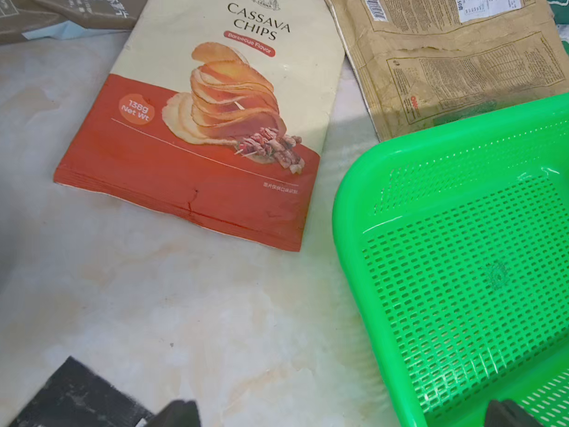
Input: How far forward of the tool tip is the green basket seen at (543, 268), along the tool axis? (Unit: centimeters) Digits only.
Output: 22.9
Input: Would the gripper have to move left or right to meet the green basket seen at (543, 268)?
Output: right
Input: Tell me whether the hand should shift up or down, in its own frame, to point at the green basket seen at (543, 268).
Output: down
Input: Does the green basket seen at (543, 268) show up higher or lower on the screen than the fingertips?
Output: higher
